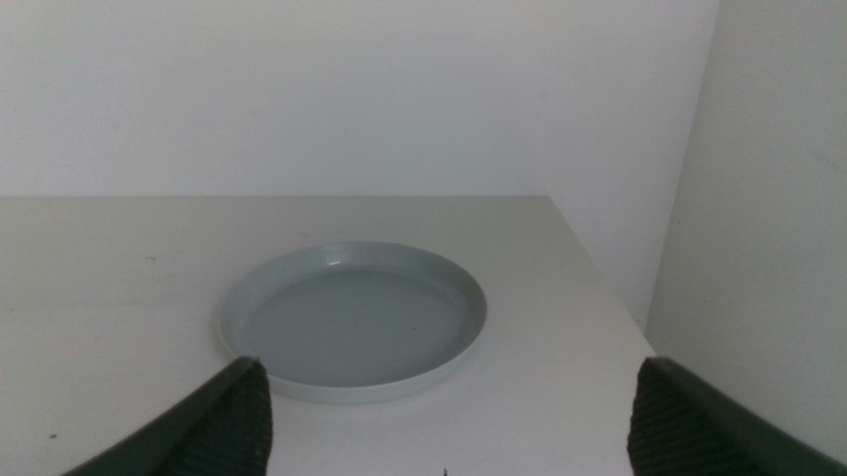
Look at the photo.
Euclidean distance to the light grey-blue round plastic bowl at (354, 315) from fingertips	12.8 inches
